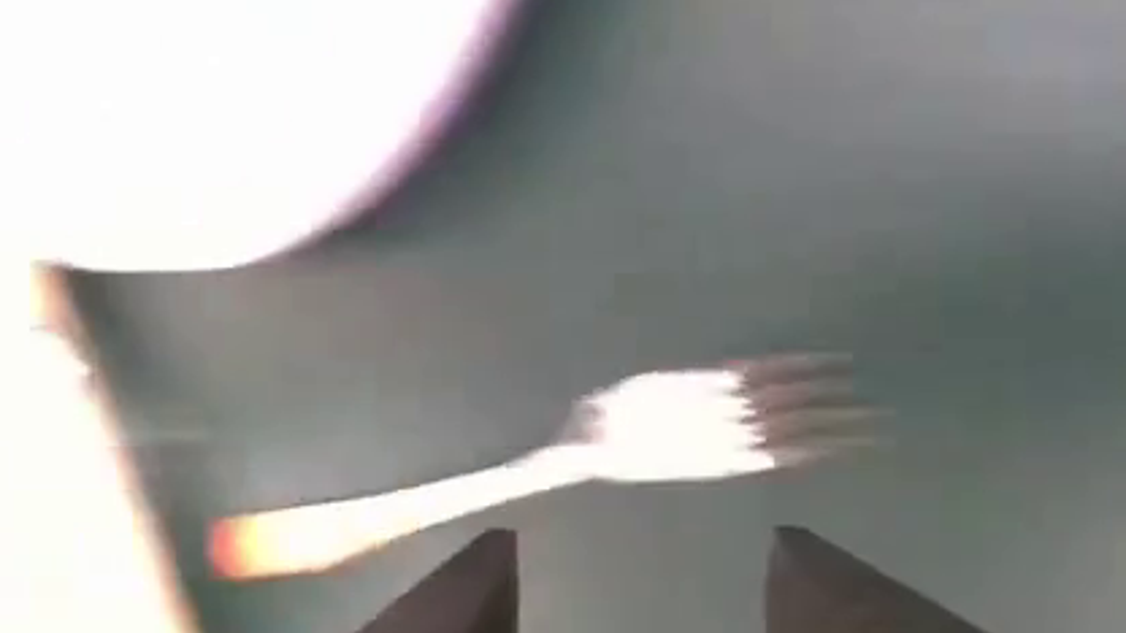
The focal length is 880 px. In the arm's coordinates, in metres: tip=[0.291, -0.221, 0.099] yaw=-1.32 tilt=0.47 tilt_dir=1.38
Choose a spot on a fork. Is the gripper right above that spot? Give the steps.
Fork: pixel (577, 469)
Going straight down, the gripper lands at: (790, 431)
Gap right in the image ≈ -0.054 m
Gap up in the image ≈ -0.014 m
Image right, in the arm's axes = (cos(yaw), sin(yaw)) = (cos(-1.32), sin(-1.32)) = (0.248, -0.969)
Image up, in the arm's axes = (-sin(yaw), cos(yaw)) = (0.969, 0.248)
Move = gap right * image right + gap up * image up = -0.054 * (0.248, -0.969) + (-0.014) * (0.969, 0.248) = (-0.027, 0.049) m
New position = tip + move = (0.291, -0.221) + (-0.027, 0.049) = (0.264, -0.172) m
Distance to move = sqrt((-0.027)^2 + 0.049^2) = 0.056 m
Lined up (within 0.02 m)? 0.056 >= 0.02, so no
